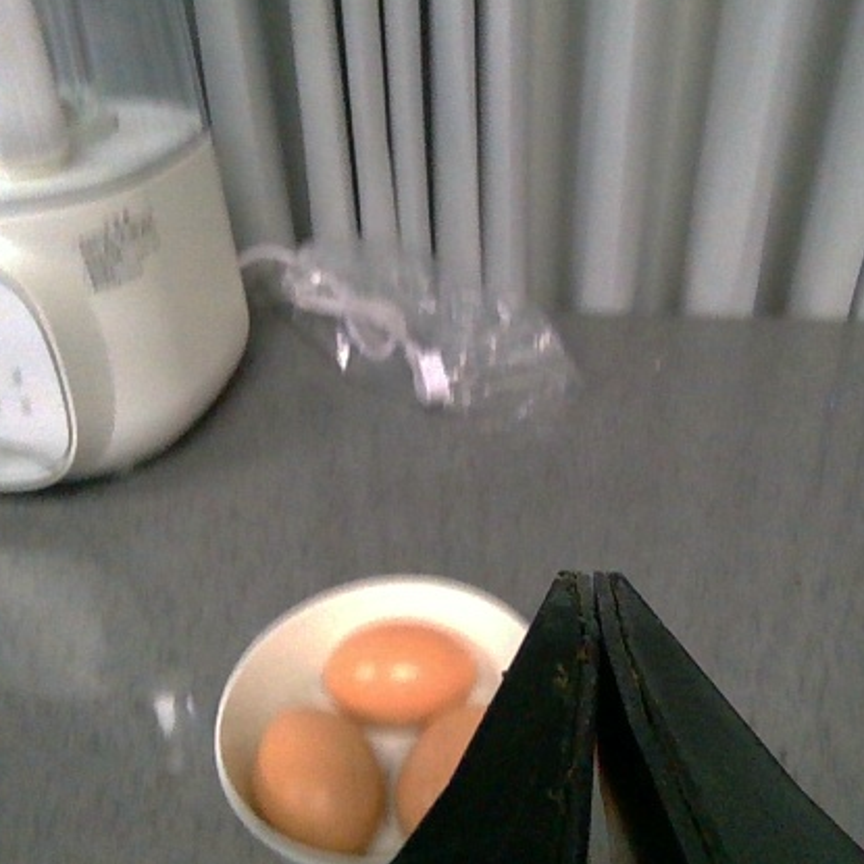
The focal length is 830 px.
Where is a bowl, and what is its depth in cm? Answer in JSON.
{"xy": [277, 675], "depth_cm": 31.0}
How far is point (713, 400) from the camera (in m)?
0.550
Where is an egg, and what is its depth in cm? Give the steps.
Position in the image: (319, 785)
Edge pixels: (256, 761), (386, 798)
Size in pixels = √((386 − 256)² + (798 − 761)²) = 135 px
True size ≈ 4.5 cm
Depth = focal length × true size / size in pixels = 830 × 4.5 / 135 = 27.7 cm
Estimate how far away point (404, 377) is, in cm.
56.0
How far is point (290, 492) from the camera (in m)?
0.463
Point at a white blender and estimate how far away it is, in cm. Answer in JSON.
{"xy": [40, 311], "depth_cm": 38.0}
